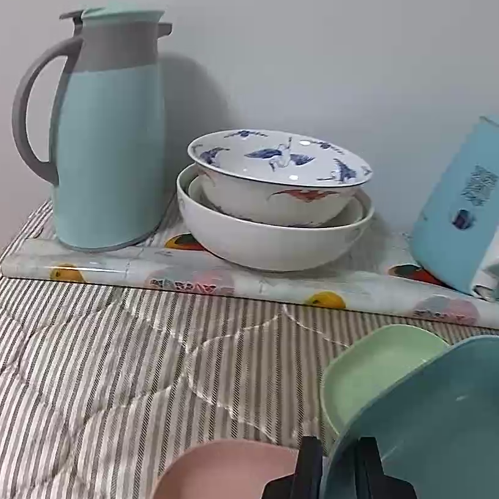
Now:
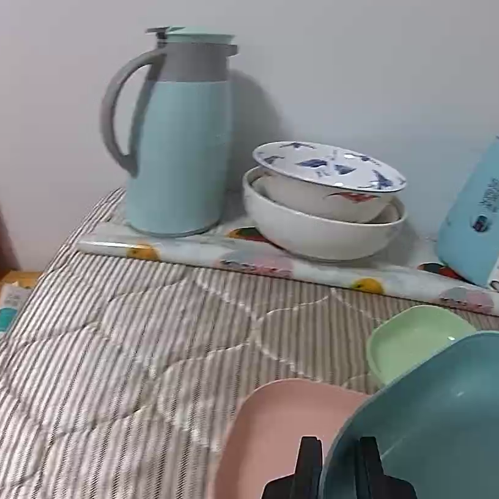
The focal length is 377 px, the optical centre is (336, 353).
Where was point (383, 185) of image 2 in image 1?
[345, 177]
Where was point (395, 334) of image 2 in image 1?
[358, 363]
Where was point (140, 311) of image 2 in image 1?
[61, 348]
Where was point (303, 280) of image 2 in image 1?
[247, 298]
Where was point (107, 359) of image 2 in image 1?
[25, 410]
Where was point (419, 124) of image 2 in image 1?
[389, 104]
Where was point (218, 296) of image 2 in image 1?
[147, 324]
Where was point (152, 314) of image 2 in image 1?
[73, 350]
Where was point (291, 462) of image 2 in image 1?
out of view
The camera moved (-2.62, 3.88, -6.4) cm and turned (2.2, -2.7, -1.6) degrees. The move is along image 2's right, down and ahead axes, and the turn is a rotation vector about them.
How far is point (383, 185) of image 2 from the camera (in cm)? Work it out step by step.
Same point in image 1: (345, 177)
Lens distortion: too large to triangulate
Depth by eye ≈ 43.6 cm
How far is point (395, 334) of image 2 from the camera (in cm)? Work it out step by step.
Same point in image 1: (358, 363)
Lens distortion: small
With the camera's turn undone = (358, 363) rotated by (-2.2, 2.7, 1.6) degrees = (375, 378)
Shift in y = 378 − 334 = 44 px
Pixels from centre = 378 − 353 = 25 px
Depth = (focal length × move down − pixels from centre × move ahead) / shift = (377 × 3.88 − 25 × (-6.4)) / 44 = (1462.76 − (-160)) / 44 = 1622.76 / 44 = 36.9 cm
